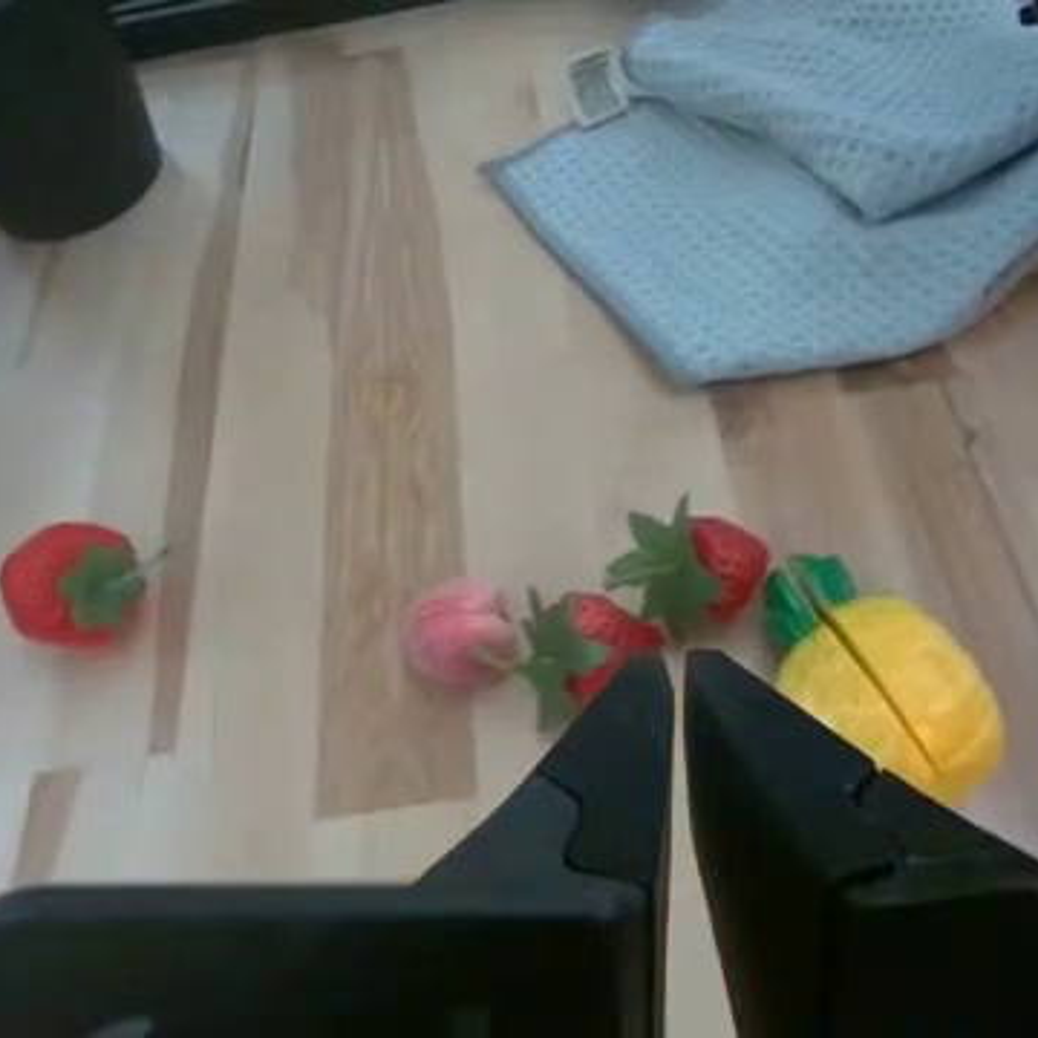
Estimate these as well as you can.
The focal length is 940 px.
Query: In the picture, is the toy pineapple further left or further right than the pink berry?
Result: right
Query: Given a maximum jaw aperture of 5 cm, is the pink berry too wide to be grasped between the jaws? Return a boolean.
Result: false
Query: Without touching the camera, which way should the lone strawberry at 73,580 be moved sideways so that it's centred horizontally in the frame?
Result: right
